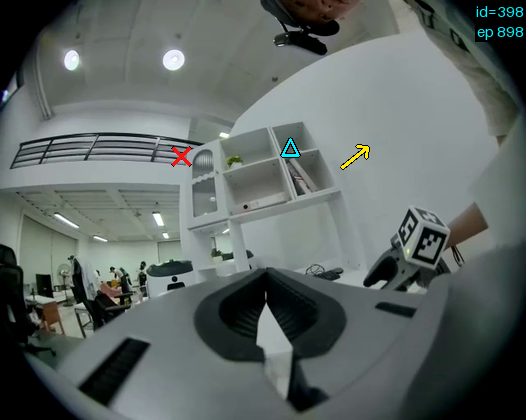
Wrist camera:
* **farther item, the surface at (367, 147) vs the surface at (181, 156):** The surface at (181, 156).
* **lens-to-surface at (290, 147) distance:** 110.2 centimetres.
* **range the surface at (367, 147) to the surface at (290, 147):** 65.8 centimetres.
